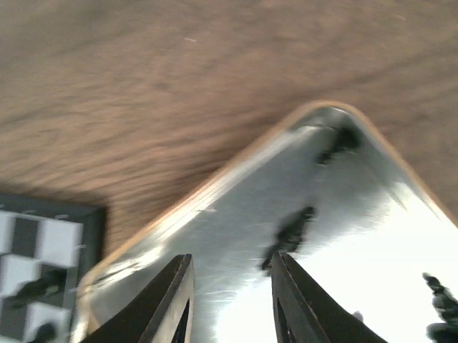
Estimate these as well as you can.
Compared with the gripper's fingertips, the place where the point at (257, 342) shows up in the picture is lower.
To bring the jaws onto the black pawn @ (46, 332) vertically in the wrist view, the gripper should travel 12 cm down.
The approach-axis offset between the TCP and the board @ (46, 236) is 10 cm.
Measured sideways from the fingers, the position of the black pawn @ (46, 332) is 13 cm to the left.
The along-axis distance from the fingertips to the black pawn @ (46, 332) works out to 6 cm.
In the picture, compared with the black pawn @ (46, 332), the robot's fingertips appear higher.
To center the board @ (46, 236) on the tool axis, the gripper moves 14 cm to the left and 6 cm down.
